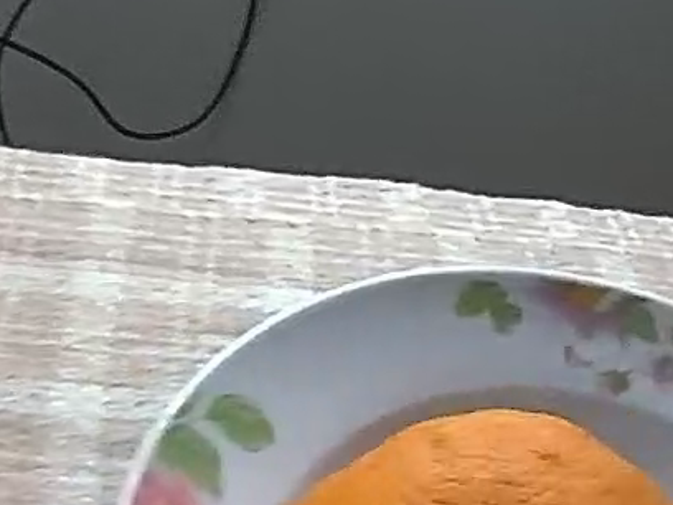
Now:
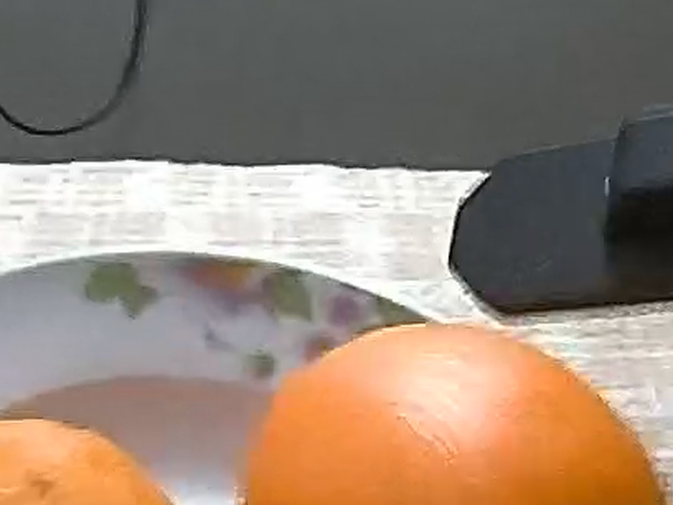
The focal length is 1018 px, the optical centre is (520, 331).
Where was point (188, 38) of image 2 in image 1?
[296, 56]
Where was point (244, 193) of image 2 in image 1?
[497, 221]
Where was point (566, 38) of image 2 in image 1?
[647, 90]
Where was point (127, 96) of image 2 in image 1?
[220, 107]
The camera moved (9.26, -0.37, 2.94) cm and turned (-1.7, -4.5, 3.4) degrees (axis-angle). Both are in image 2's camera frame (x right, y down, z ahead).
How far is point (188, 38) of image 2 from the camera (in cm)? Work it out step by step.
In image 1: (296, 56)
Lens distortion: too large to triangulate
Estimated depth ≈ 53.7 cm
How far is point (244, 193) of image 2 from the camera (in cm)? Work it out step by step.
In image 1: (497, 221)
Lens distortion: too large to triangulate
Estimated depth ≈ 27.7 cm
